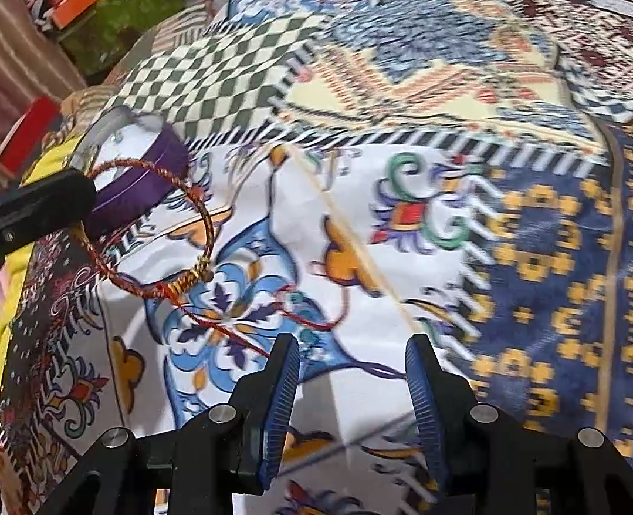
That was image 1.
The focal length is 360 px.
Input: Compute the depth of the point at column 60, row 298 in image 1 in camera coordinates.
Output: 20 cm
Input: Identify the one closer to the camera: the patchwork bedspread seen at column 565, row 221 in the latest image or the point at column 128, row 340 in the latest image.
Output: the patchwork bedspread seen at column 565, row 221 in the latest image
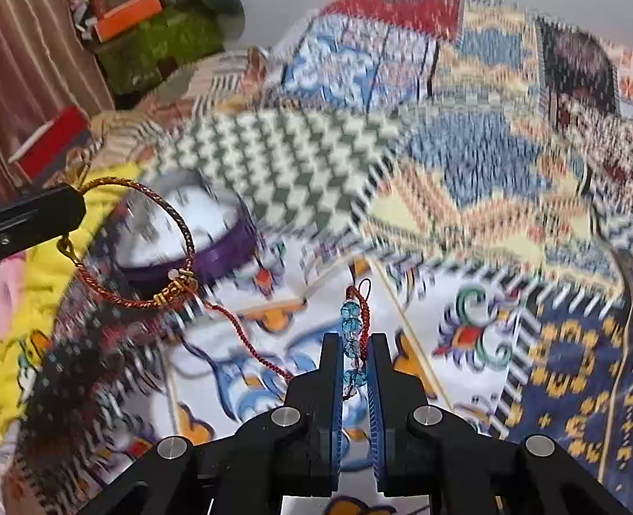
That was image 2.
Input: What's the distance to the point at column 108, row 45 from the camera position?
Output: 116 cm
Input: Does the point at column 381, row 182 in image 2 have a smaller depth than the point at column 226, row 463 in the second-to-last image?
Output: no
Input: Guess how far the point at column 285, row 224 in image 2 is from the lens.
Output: 25 cm
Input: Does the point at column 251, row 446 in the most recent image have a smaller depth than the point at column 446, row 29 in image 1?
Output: yes
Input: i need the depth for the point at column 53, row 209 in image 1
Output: 10 cm
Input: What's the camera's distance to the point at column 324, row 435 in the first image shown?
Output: 13 cm
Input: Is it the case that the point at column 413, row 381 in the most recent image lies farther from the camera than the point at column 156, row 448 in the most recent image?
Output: yes
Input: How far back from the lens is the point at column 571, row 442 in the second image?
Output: 14 cm
